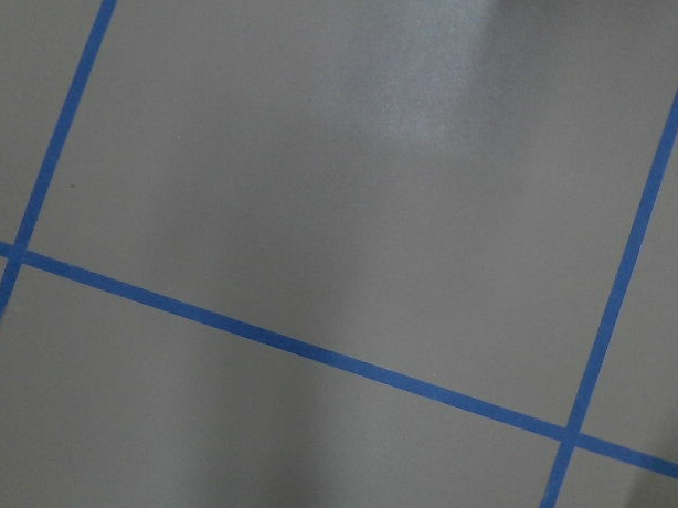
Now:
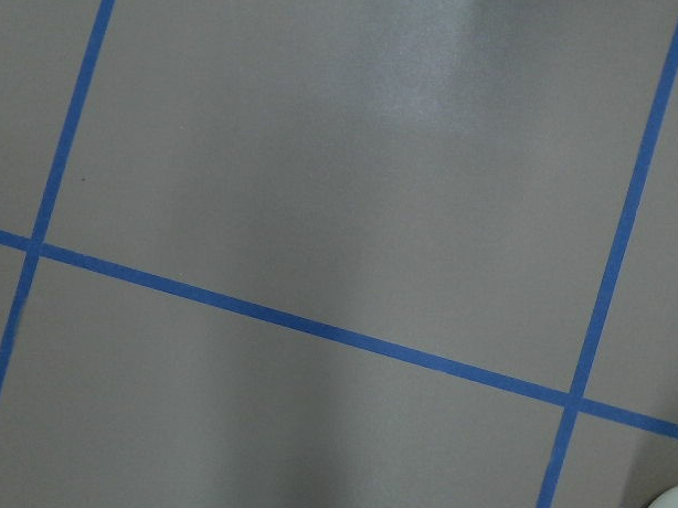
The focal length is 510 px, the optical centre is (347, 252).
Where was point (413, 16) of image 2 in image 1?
[423, 36]
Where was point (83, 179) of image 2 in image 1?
[73, 185]
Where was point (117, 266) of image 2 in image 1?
[104, 278]
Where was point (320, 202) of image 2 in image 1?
[320, 221]
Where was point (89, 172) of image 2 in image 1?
[80, 178]
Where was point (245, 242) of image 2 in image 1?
[240, 259]
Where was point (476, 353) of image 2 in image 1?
[473, 384]
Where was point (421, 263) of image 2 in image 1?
[420, 289]
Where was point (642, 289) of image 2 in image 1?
[642, 326]
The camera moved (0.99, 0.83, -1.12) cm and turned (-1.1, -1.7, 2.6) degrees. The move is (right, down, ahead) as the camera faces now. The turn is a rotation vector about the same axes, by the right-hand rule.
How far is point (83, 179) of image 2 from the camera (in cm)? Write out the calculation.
In image 1: (73, 185)
Lens distortion: small
Without the rotation = (73, 185) rotated by (1.1, 1.7, -2.6) degrees = (89, 188)
Parallax in y = 188 − 179 = 9 px, too small to triangulate
Depth ≈ 36.9 cm
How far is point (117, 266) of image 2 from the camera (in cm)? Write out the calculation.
In image 1: (104, 278)
Lens distortion: small
Without the rotation = (104, 278) rotated by (1.1, 1.7, -2.6) degrees = (124, 278)
Parallax in y = 278 − 266 = 12 px
Pixels from centre = 278 − 252 = 26 px
Depth = (focal length × move down − pixels from centre × move ahead) ÷ parallax = (510 × 0.83 − 26 × (-1.12)) ÷ 12 = (423.3 − (-29.12)) ÷ 12 = 452.42 ÷ 12 = 37.7 cm
